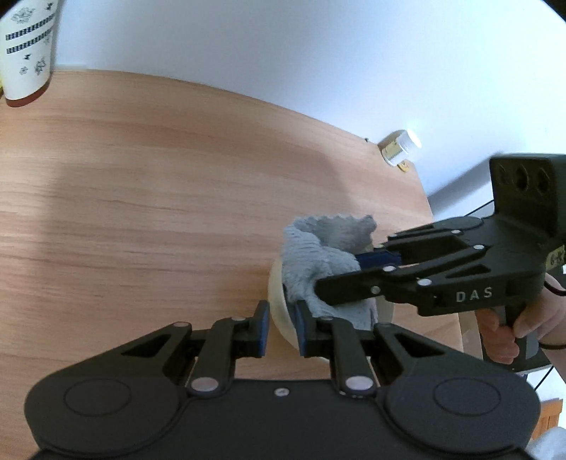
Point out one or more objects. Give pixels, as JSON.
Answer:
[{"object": "cream bowl", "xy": [278, 301]}]

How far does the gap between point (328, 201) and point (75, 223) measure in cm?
27.9

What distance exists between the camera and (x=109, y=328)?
15.9 centimetres

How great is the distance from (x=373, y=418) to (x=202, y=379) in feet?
0.139

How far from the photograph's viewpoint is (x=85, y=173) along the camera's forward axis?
0.607 ft

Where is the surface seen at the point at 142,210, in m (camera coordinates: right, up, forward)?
(-0.119, 0.024, 0.206)

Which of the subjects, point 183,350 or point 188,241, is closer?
point 183,350

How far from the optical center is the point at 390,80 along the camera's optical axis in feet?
1.020

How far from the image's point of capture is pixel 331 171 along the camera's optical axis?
35.0 cm

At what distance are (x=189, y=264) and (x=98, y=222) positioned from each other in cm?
8.8

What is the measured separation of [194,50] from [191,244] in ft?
0.757

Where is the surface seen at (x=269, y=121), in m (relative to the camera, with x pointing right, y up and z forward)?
(-0.014, 0.155, 0.327)

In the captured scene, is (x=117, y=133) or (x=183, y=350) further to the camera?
(x=117, y=133)

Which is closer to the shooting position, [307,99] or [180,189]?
[180,189]

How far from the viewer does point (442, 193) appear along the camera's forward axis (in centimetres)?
63.6

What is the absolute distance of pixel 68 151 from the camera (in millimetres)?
180

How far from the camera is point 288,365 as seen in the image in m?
0.221

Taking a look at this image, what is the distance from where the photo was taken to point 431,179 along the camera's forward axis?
22.98 inches
